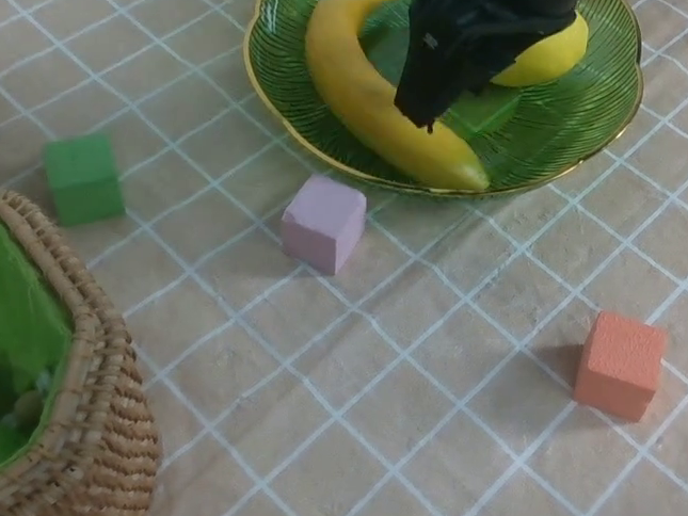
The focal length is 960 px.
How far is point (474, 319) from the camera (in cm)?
52.0
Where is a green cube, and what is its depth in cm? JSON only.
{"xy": [79, 160], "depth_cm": 53.0}
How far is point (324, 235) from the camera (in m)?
0.509
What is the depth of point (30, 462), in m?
0.331
